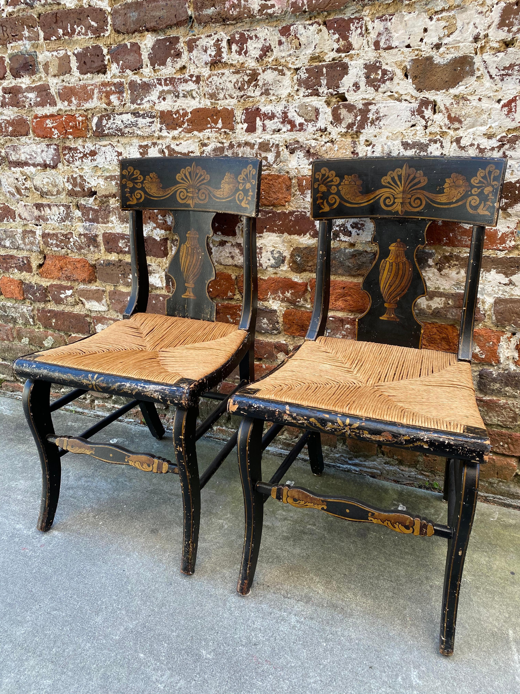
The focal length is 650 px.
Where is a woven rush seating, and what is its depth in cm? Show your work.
Pixel: (376, 384)
Opposite edges: (247, 386), (474, 395)
Size in the image = √((474 − 247)² + (395 − 386)²) = 227 px
Physical size ≈ 38.0 cm
Distance = focal length × physical size ÷ size in the image = 650 × 38.0 ÷ 227 = 108.8 cm
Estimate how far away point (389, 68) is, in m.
1.229
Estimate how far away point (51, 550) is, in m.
1.231
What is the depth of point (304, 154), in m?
1.337
